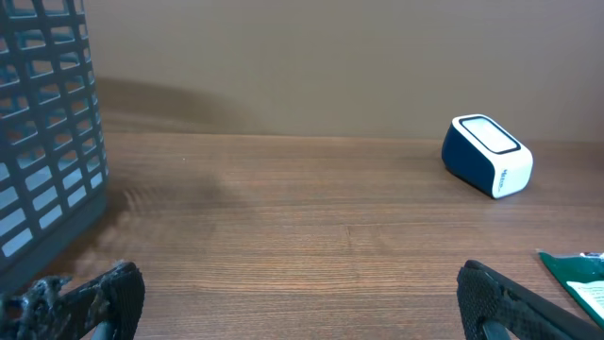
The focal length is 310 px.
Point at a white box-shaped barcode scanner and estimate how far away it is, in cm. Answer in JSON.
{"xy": [487, 159], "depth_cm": 43.4}
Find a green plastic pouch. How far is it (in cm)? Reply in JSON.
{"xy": [578, 268], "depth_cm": 33.2}
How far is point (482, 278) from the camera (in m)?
0.083
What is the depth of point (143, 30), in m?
0.516
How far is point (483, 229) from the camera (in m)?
0.387
